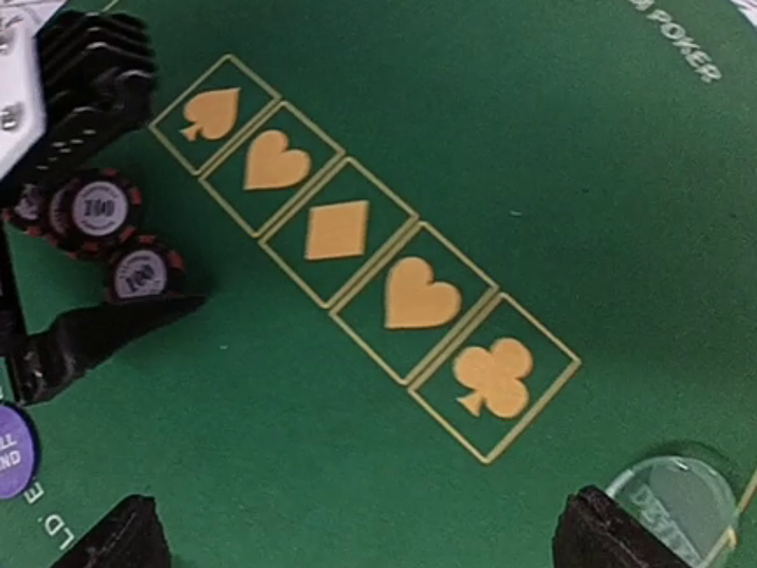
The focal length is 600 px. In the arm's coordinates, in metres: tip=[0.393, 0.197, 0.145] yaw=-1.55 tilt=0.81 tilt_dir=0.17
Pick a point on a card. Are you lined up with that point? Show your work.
Card: at (503, 369)
Spot straight below the gripper: (415, 474)
Gap right in the image ≈ 0.037 m
Gap up in the image ≈ 0.040 m
Image right, in the arm's axes = (cos(yaw), sin(yaw)) = (cos(-1.55), sin(-1.55)) = (0.021, -1.000)
Image up, in the arm's axes = (-sin(yaw), cos(yaw)) = (1.000, 0.021)
Move = gap right · image right + gap up · image up = 0.037 · (0.021, -1.000) + 0.040 · (1.000, 0.021) = (0.041, -0.036) m
Goal = tip + move = (0.393, 0.197) + (0.041, -0.036) = (0.434, 0.161) m
Length of the move = √(0.041² + (-0.036)²) = 0.055 m
Lined up (within 0.02 m)? 0.055 ≥ 0.02, so no
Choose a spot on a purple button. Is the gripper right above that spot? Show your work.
Purple button: at (2, 442)
Spot straight below the gripper: (415, 474)
Gap right in the image ≈ -0.196 m
Gap up in the image ≈ 0.006 m
Image right, in the arm's axes = (cos(yaw), sin(yaw)) = (cos(-1.55), sin(-1.55)) = (0.021, -1.000)
Image up, in the arm's axes = (-sin(yaw), cos(yaw)) = (1.000, 0.021)
Move = gap right · image right + gap up · image up = -0.196 · (0.021, -1.000) + 0.006 · (1.000, 0.021) = (0.002, 0.196) m
Goal = tip + move = (0.393, 0.197) + (0.002, 0.196) = (0.395, 0.393) m
Length of the move = √(0.002² + 0.196²) = 0.196 m
Lined up (within 0.02 m)? 0.196 ≥ 0.02, so no
